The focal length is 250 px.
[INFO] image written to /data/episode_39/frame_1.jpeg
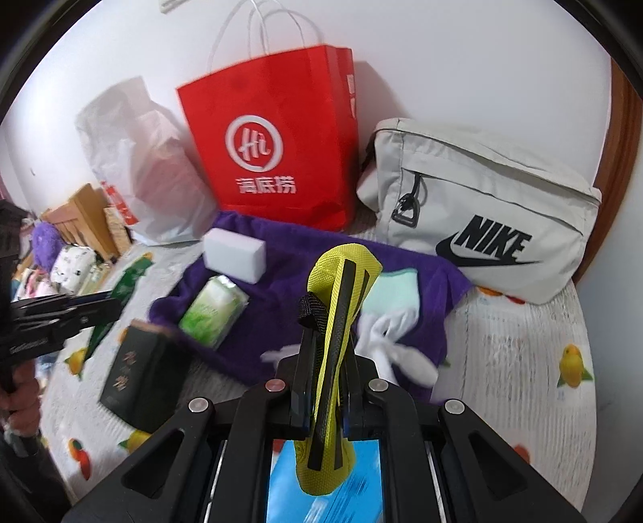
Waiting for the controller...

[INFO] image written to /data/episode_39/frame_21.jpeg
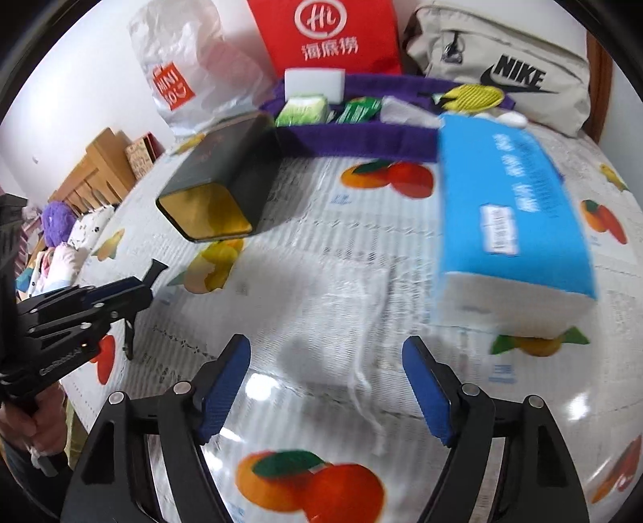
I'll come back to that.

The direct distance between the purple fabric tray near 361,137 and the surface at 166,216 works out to 0.194 m.
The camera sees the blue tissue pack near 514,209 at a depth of 0.090 m.
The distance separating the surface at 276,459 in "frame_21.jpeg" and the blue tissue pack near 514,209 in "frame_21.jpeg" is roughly 0.176 m.
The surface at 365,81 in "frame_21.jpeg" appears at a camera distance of 0.304 m.
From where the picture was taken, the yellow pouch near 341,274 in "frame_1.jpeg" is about 0.100 m away.
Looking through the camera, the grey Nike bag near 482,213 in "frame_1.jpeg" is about 0.229 m away.
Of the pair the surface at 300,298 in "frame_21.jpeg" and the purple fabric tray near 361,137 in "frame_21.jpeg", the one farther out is the purple fabric tray near 361,137 in "frame_21.jpeg".
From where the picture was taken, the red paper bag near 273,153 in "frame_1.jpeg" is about 0.293 m away.
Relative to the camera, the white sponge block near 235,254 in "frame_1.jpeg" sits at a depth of 0.290 m.
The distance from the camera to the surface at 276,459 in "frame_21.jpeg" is 0.106 m.
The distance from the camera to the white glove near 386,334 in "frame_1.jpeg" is 0.226 m.
